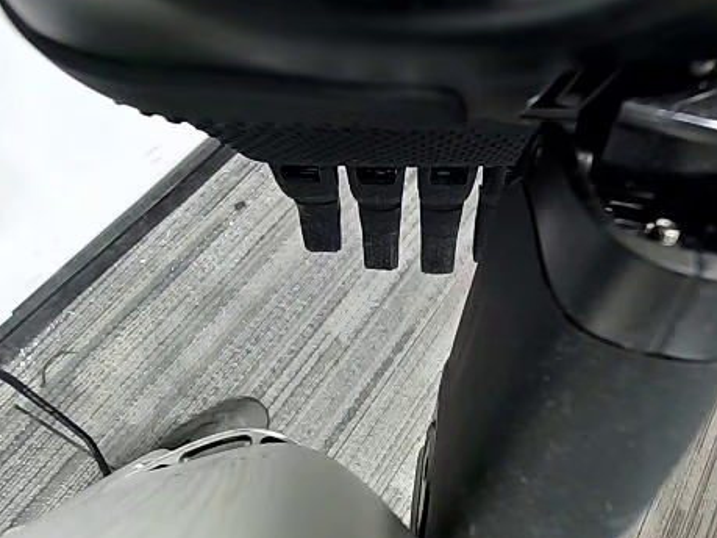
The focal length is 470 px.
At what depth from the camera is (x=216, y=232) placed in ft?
2.012

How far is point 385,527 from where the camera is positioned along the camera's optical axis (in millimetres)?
102

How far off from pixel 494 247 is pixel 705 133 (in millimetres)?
28

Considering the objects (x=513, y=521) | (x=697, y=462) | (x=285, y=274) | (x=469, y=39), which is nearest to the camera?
(x=469, y=39)

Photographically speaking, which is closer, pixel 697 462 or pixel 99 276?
pixel 99 276

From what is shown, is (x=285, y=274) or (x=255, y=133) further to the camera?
(x=285, y=274)

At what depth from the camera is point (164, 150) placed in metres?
0.559

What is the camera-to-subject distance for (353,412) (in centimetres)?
62.7

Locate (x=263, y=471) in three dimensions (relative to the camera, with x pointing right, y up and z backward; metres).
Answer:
(-0.021, -0.047, -0.117)

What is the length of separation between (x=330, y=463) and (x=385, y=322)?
539 mm

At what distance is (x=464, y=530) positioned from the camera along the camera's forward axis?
81 millimetres

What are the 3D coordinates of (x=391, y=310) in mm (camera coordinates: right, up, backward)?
(47, -58, -666)

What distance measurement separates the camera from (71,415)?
55.4 cm

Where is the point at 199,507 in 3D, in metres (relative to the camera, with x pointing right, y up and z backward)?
(-0.033, -0.050, -0.107)

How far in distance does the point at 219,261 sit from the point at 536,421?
58.0cm

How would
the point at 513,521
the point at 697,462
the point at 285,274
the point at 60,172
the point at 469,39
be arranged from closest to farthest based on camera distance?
the point at 469,39
the point at 513,521
the point at 60,172
the point at 285,274
the point at 697,462

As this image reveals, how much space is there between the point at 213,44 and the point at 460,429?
6.3cm

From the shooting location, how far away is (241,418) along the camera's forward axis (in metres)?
0.582

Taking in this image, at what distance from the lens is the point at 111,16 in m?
0.055

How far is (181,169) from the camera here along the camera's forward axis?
0.579 metres

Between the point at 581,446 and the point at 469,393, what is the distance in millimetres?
17

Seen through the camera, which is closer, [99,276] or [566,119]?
[566,119]
